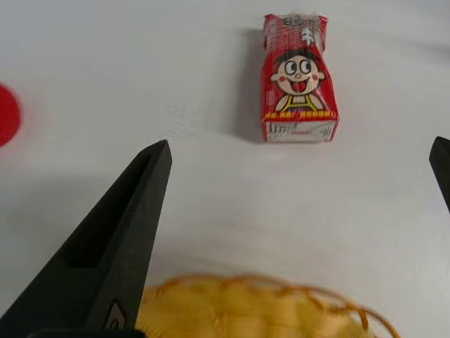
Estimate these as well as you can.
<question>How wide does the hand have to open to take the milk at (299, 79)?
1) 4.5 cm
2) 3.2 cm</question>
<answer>1)</answer>
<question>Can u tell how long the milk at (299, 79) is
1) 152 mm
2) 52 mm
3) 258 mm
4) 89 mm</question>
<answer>4)</answer>
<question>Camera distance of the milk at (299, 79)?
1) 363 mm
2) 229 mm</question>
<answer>2)</answer>
